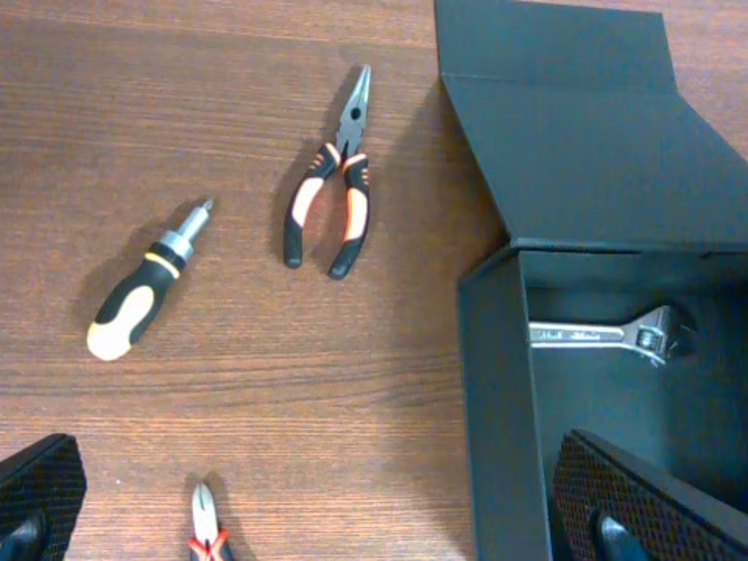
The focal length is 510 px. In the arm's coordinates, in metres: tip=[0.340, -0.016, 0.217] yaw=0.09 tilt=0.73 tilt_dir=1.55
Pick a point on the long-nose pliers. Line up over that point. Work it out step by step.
Long-nose pliers: at (357, 198)
Spot straight below the gripper: (282, 434)
Offset right in the image: about 0.045 m
Offset up in the image: about 0.152 m
Image right, in the arm's axes = (cos(yaw), sin(yaw)) = (cos(0.09), sin(0.09)) = (0.996, 0.090)
Image up, in the arm's axes = (-sin(yaw), cos(yaw)) = (-0.090, 0.996)
Move = offset right * image right + offset up * image up = 0.045 * (0.996, 0.090) + 0.152 * (-0.090, 0.996) = (0.031, 0.155) m
Goal = tip + move = (0.340, -0.016) + (0.031, 0.155) = (0.371, 0.139) m
Length of the move = sqrt(0.031^2 + 0.155^2) = 0.158 m
Lined up already (within 0.02 m)? 0.158 >= 0.02, so no
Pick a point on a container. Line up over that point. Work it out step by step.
Container: at (633, 172)
Spot straight below the gripper: (282, 434)
Offset right in the image: about 0.224 m
Offset up in the image: about 0.167 m
Image right, in the arm's axes = (cos(yaw), sin(yaw)) = (cos(0.09), sin(0.09)) = (0.996, 0.090)
Image up, in the arm's axes = (-sin(yaw), cos(yaw)) = (-0.090, 0.996)
Move = offset right * image right + offset up * image up = 0.224 * (0.996, 0.090) + 0.167 * (-0.090, 0.996) = (0.208, 0.186) m
Goal = tip + move = (0.340, -0.016) + (0.208, 0.186) = (0.548, 0.170) m
Length of the move = sqrt(0.208^2 + 0.186^2) = 0.279 m
Lined up already (within 0.02 m)? 0.279 >= 0.02, so no
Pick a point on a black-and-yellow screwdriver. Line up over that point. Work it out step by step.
Black-and-yellow screwdriver: at (147, 281)
Spot straight below the gripper: (282, 434)
Offset right in the image: about -0.083 m
Offset up in the image: about 0.087 m
Image right, in the arm's axes = (cos(yaw), sin(yaw)) = (cos(0.09), sin(0.09)) = (0.996, 0.090)
Image up, in the arm's axes = (-sin(yaw), cos(yaw)) = (-0.090, 0.996)
Move = offset right * image right + offset up * image up = -0.083 * (0.996, 0.090) + 0.087 * (-0.090, 0.996) = (-0.090, 0.079) m
Goal = tip + move = (0.340, -0.016) + (-0.090, 0.079) = (0.250, 0.063) m
Length of the move = sqrt((-0.090)^2 + 0.079^2) = 0.120 m
Lined up already (within 0.02 m)? 0.120 >= 0.02, so no
